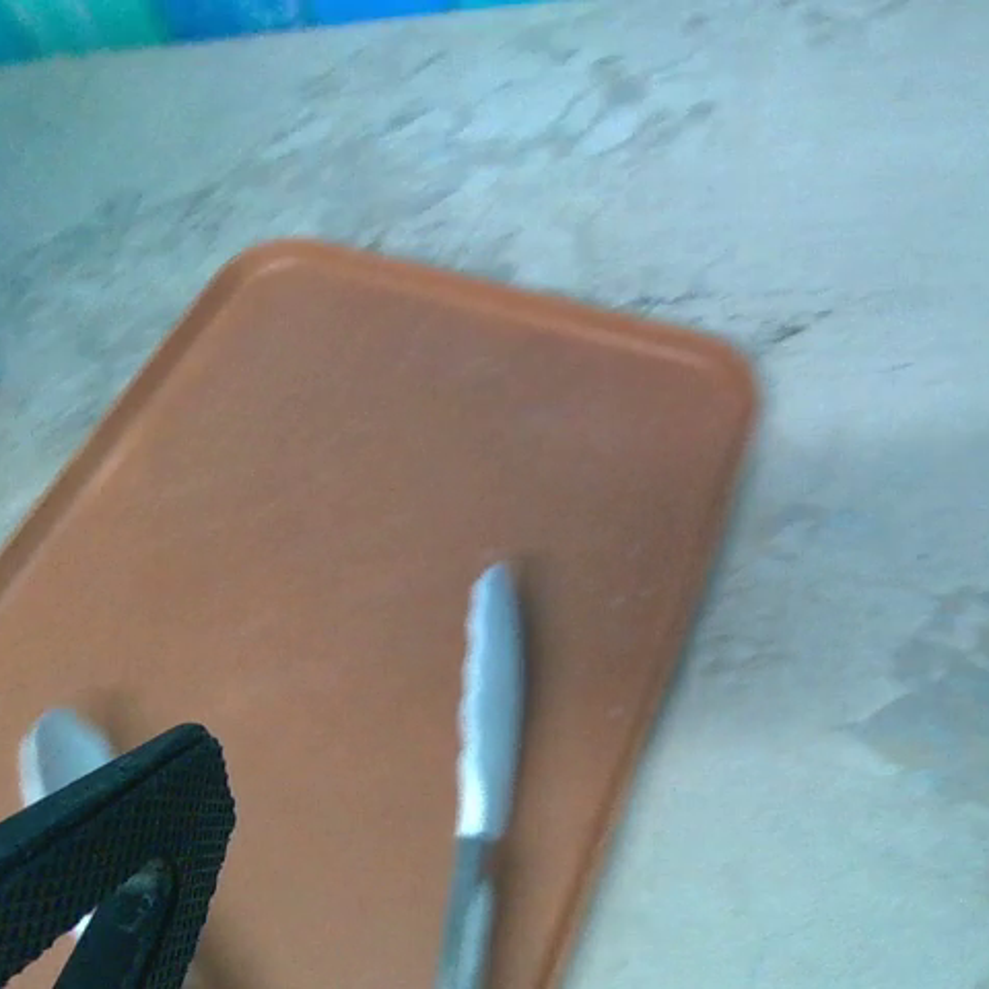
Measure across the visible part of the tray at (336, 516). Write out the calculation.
True size: about 28.1 cm
Edge pixels: (204, 940), (448, 273)
Size in pixels = sqrt((448 - 204)^2 + (940 - 273)^2) = 710 px
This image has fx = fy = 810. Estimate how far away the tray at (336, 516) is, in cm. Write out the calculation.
Depth = focal length * true size / size in pixels = 810 * 28.1 / 710 = 32.1 cm
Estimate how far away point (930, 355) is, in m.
0.345
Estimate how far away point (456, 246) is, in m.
0.401
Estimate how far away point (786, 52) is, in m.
0.453
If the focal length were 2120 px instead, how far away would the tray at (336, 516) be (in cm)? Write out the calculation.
Depth = focal length * true size / size in pixels = 2120 * 28.1 / 710 = 83.9 cm
